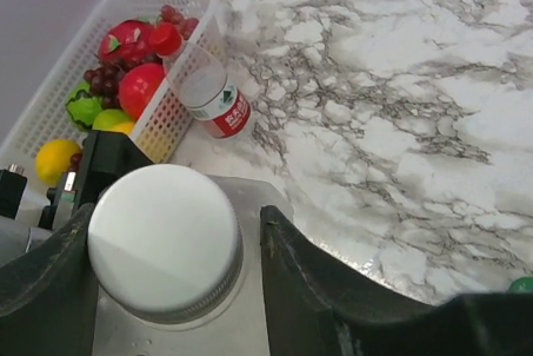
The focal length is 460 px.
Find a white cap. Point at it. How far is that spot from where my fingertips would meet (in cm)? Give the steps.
Where the fingertips would meet: at (184, 217), depth: about 14.9 cm
White cap: at (165, 248), depth: about 11.1 cm
Forward = object depth - fingertip depth = 11.1 - 14.9 = -3.8 cm
Right of the fingertips: about -0.3 cm
Down from the fingertips: about 0.3 cm
Straight-line distance = sqrt(forward^2 + right^2 + down^2) = sqrt((-3.8)^2 + (-0.3)^2 + 0.3^2) = 3.8 cm
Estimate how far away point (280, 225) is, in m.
0.123
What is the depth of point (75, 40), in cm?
72.0
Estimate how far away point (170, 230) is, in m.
0.113
